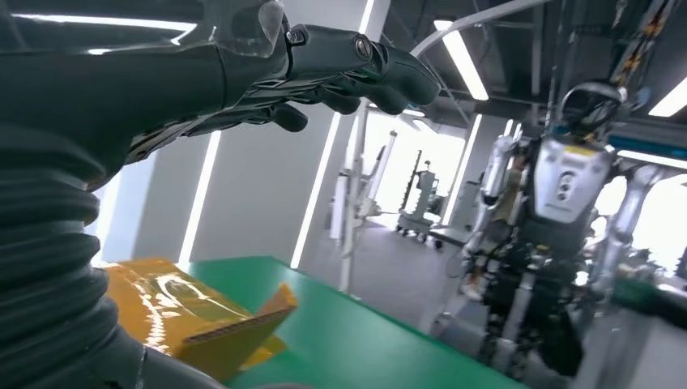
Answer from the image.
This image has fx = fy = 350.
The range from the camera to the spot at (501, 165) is 1.78 m.
